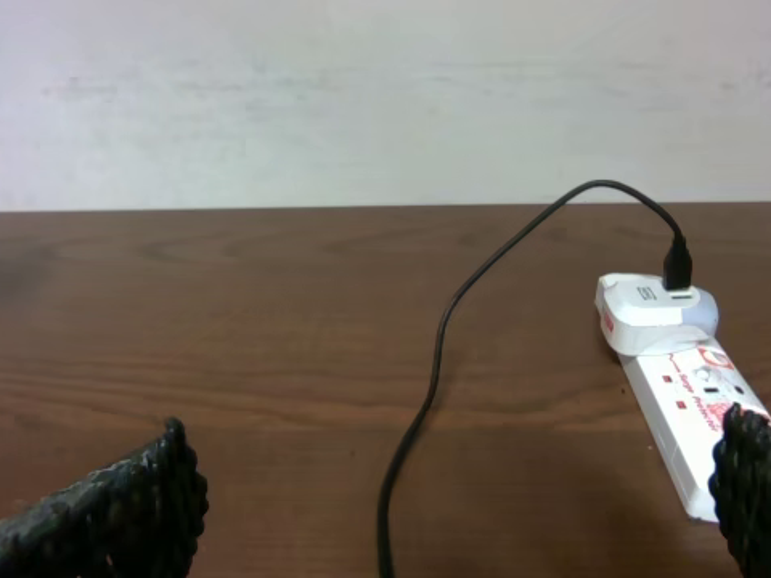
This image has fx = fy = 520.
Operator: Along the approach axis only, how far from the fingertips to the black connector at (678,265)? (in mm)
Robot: about 238 mm
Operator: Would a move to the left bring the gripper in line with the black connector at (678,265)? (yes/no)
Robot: no
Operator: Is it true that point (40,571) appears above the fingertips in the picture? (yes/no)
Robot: no
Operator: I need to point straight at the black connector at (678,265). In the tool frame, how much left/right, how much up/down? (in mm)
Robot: right 147 mm; down 55 mm
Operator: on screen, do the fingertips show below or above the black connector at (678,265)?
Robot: below
